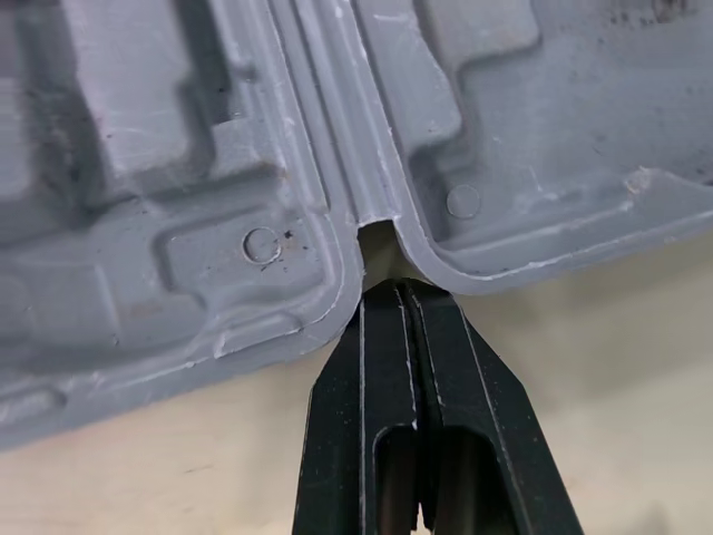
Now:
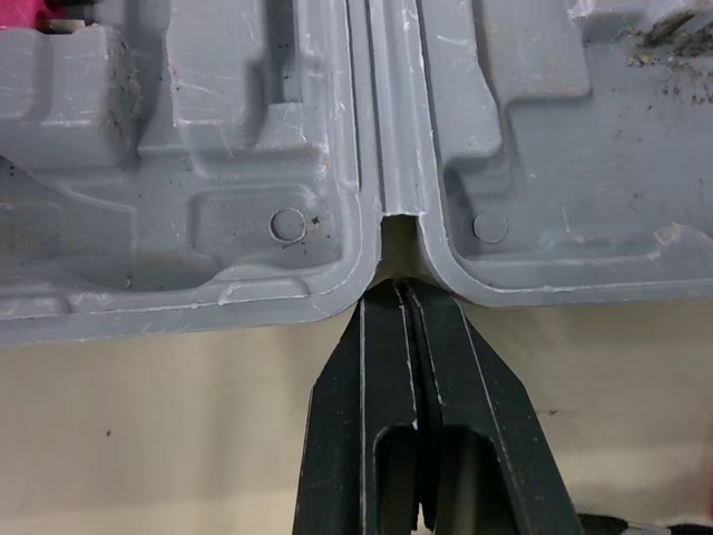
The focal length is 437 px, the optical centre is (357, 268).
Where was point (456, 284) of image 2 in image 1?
moved
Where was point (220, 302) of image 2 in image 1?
moved
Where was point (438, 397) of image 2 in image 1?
on the gripper
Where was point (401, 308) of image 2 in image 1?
on the gripper
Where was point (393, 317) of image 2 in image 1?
on the gripper
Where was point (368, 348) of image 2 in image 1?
on the gripper
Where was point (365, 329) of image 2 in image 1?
on the gripper
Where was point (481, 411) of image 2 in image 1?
on the gripper
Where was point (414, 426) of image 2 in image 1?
on the gripper
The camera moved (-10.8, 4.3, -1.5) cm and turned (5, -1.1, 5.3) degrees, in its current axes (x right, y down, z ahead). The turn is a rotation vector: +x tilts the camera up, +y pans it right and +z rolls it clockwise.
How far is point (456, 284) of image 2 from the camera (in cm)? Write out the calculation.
Match in image 1: it moved, so can't triangulate
Estimated depth ≈ 8.2 cm
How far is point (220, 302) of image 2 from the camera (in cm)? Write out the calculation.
Match in image 1: it moved, so can't triangulate
Estimated depth ≈ 7.8 cm
